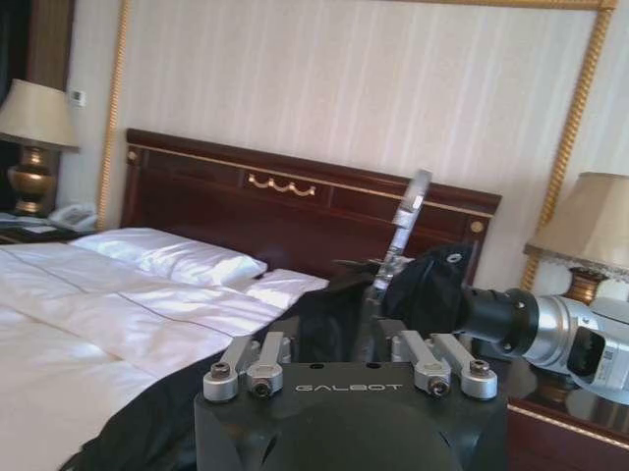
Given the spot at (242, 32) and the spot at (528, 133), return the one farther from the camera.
the spot at (242, 32)
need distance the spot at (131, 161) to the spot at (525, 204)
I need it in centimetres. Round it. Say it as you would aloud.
two hundred one centimetres
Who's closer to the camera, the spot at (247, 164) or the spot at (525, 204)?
the spot at (525, 204)
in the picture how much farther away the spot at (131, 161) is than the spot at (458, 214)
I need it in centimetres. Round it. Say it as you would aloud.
fifty-two centimetres
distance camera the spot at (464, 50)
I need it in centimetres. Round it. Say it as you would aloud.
one hundred sixty-five centimetres
